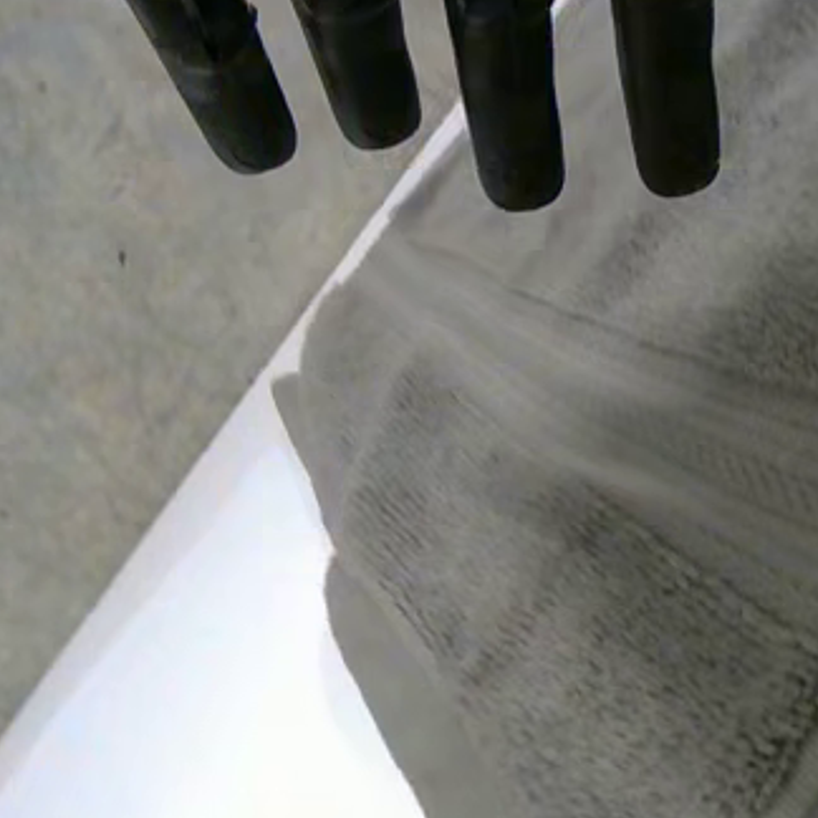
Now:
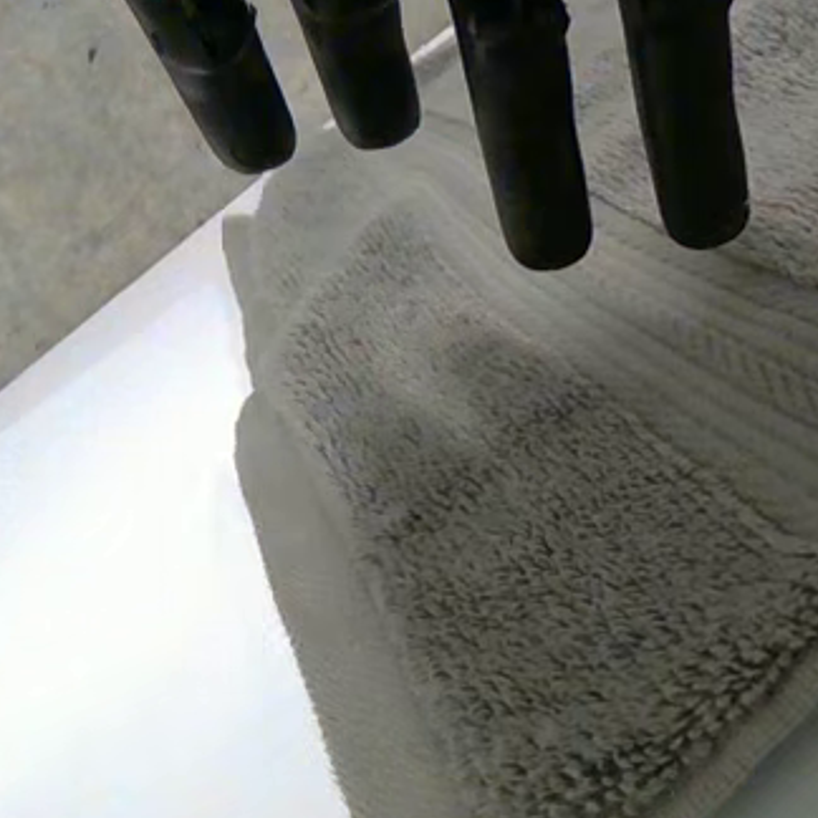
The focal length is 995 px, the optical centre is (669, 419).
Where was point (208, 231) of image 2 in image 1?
[259, 389]
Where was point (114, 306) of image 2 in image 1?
[195, 476]
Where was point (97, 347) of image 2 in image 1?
[189, 519]
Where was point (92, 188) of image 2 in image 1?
[150, 375]
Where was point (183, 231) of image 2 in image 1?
[237, 392]
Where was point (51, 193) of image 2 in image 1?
[116, 389]
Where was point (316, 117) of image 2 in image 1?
[331, 256]
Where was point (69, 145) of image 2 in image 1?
[121, 342]
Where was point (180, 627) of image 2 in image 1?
[323, 775]
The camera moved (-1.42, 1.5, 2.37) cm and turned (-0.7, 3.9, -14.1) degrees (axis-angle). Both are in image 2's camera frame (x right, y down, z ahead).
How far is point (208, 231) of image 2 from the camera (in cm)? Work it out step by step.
Same point in image 1: (259, 389)
Lens distortion: small
With the camera's turn undone = (259, 389) rotated by (0.7, -3.9, 14.1) degrees = (200, 265)
Disparity in y = 265 - 231 = 34 px
Pixels from centre = 265 - 419 = -154 px
Depth = (focal length * move down - pixels from centre * move ahead) / disparity = (995 * 1.5 - (-154) * 2.37) / 34 = (1492.5 - (-364.98)) / 34 = 1857.48 / 34 = 54.6 cm
